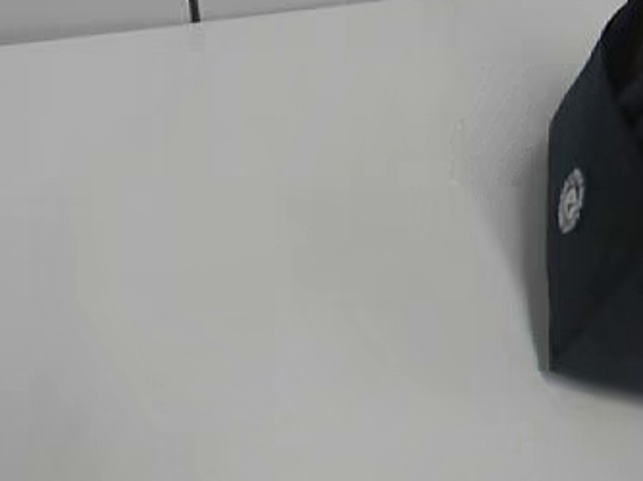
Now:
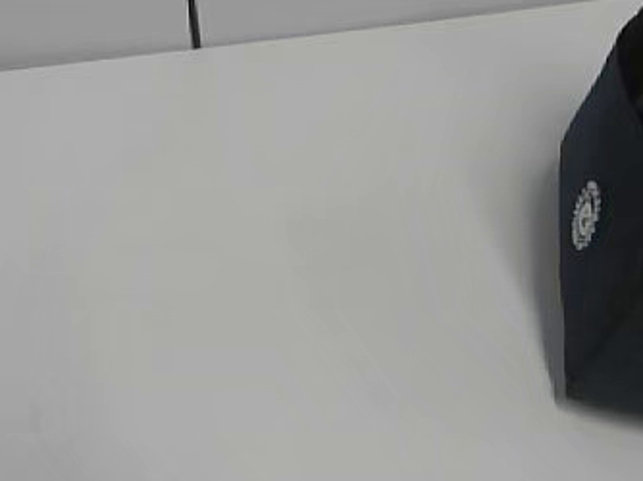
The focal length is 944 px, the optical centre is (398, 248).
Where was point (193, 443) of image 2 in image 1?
[199, 414]
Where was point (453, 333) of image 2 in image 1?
[445, 309]
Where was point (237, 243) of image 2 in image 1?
[239, 220]
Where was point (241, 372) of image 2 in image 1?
[244, 346]
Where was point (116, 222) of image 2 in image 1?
[122, 198]
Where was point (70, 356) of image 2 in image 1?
[81, 330]
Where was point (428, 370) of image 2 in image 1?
[421, 344]
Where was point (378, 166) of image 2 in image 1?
[374, 143]
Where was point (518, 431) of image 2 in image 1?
[506, 403]
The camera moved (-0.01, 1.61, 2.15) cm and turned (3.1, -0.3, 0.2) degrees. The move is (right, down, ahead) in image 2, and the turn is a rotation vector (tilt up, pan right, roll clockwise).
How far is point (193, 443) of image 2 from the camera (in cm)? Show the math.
Same point in image 1: (199, 414)
Lens distortion: small
With the camera's turn undone = (199, 414) rotated by (-3.1, 0.3, -0.2) degrees = (203, 468)
Parallax in y = 468 - 443 = 25 px
Pixels from centre = 468 - 248 = 220 px
Depth = (focal length * move down - pixels from centre * move ahead) / parallax = (944 * 1.61 - 220 * 2.15) / 25 = (1519.84 - 473) / 25 = 1046.84 / 25 = 41.9 cm
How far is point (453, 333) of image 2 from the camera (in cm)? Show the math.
Same point in image 1: (445, 309)
Lens distortion: small
With the camera's turn undone = (445, 309) rotated by (-3.1, 0.3, -0.2) degrees = (451, 360)
Parallax in y = 360 - 333 = 27 px
Pixels from centre = 360 - 248 = 112 px
Depth = (focal length * move down - pixels from centre * move ahead) / parallax = (944 * 1.61 - 112 * 2.15) / 27 = (1519.84 - 240.8) / 27 = 1279.04 / 27 = 47.4 cm
